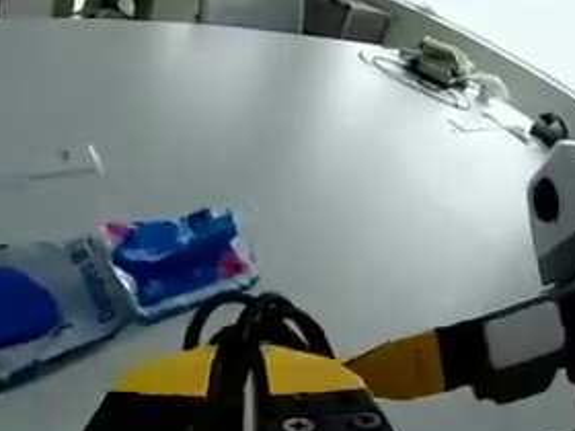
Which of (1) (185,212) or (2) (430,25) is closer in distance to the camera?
(1) (185,212)

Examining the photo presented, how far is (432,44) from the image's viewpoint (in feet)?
4.537

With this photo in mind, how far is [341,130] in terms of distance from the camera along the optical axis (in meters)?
0.772

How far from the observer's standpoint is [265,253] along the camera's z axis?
0.448 meters

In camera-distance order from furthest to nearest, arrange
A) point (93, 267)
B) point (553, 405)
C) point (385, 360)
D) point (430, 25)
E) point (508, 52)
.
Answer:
1. point (430, 25)
2. point (508, 52)
3. point (553, 405)
4. point (93, 267)
5. point (385, 360)

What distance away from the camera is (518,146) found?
112.0 cm

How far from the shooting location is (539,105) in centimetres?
184.8

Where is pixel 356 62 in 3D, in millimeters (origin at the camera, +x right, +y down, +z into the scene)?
(211, -446, 1222)

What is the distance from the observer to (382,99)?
1.015 metres

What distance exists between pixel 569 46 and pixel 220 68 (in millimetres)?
1814

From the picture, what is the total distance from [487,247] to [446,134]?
426 millimetres

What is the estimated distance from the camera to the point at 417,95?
1.160 m

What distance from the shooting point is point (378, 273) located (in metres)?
0.481

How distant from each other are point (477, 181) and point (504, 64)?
1.523 metres

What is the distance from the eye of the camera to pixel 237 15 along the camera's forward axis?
4.370 feet

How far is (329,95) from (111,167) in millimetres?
560

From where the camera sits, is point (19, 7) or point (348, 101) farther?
point (19, 7)

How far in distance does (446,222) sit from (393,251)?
0.493 feet

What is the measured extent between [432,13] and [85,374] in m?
2.471

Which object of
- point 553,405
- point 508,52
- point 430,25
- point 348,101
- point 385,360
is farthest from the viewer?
point 430,25

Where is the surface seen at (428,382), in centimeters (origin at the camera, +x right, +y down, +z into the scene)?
(5.5, 6.6, 15.4)

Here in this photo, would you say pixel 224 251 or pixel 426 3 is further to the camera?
pixel 426 3

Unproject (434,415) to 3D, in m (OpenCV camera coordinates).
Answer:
(0.133, 0.180, 0.343)
